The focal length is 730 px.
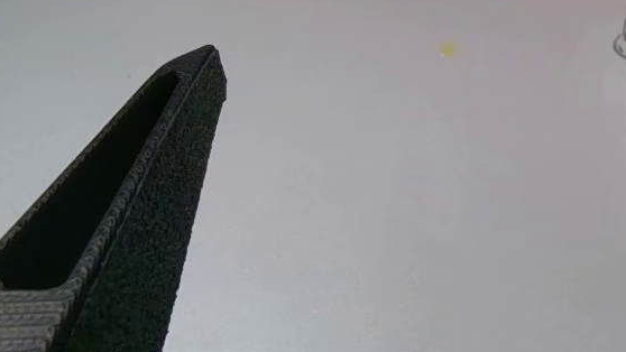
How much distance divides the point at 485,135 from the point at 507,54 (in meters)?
0.058

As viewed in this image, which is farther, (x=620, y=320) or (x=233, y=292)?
(x=233, y=292)

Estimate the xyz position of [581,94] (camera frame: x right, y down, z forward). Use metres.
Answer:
(0.140, -0.041, 0.358)

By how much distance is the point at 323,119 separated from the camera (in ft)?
1.240

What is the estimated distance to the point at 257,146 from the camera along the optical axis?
374 millimetres

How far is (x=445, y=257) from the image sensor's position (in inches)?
12.57

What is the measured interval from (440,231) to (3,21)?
0.986ft

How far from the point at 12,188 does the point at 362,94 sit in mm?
176

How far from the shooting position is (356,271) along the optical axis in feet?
1.060

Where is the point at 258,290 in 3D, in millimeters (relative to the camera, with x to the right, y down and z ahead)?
(-21, 48, 327)

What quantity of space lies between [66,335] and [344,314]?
0.240 metres

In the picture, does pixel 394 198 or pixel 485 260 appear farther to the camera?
pixel 394 198

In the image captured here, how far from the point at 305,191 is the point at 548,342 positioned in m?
0.131

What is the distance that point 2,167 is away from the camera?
15.53 inches

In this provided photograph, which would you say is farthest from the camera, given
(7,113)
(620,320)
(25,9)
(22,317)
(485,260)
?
(25,9)

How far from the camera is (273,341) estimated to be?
12.29 inches

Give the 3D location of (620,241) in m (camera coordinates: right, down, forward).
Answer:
(0.136, 0.030, 0.307)

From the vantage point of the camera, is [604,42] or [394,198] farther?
[604,42]

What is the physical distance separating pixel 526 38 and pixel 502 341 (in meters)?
0.176

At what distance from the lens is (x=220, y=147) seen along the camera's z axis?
1.238 feet

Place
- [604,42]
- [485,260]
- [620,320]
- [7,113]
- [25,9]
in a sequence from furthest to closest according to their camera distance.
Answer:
[25,9]
[7,113]
[604,42]
[485,260]
[620,320]

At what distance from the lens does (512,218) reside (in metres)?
0.324

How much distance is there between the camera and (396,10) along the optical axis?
16.40 inches
